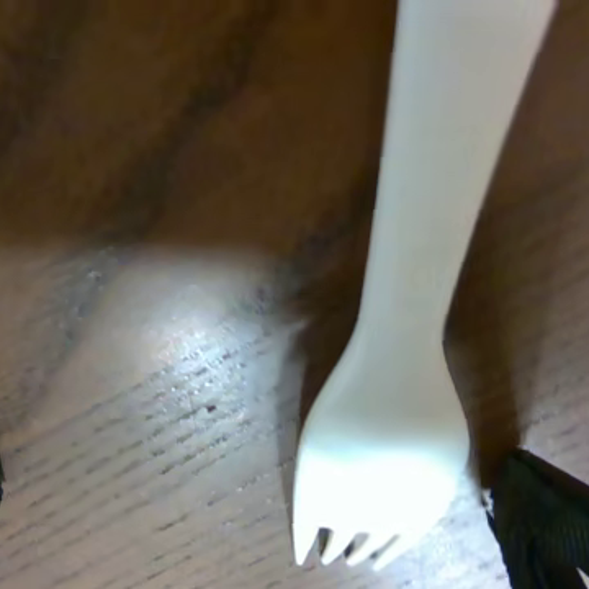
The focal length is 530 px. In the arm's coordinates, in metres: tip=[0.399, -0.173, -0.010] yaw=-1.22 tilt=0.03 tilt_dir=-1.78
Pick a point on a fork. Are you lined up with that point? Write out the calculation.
Fork: pixel (385, 440)
Spot straight below the gripper: (239, 472)
Gap right in the image ≈ 0.023 m
Gap up in the image ≈ 0.014 m
Image right, in the arm's axes = (cos(yaw), sin(yaw)) = (cos(-1.22), sin(-1.22)) = (0.344, -0.939)
Image up, in the arm's axes = (-sin(yaw), cos(yaw)) = (0.939, 0.344)
Move = gap right × image right + gap up × image up = 0.023 × (0.344, -0.939) + 0.014 × (0.939, 0.344) = (0.021, -0.017) m
Target = tip + move = (0.399, -0.173) + (0.021, -0.017) = (0.420, -0.190) m
Distance to move = √(0.021² + (-0.017)²) = 0.027 m
Lined up (within 0.02 m)? 0.027 ≥ 0.02, so no
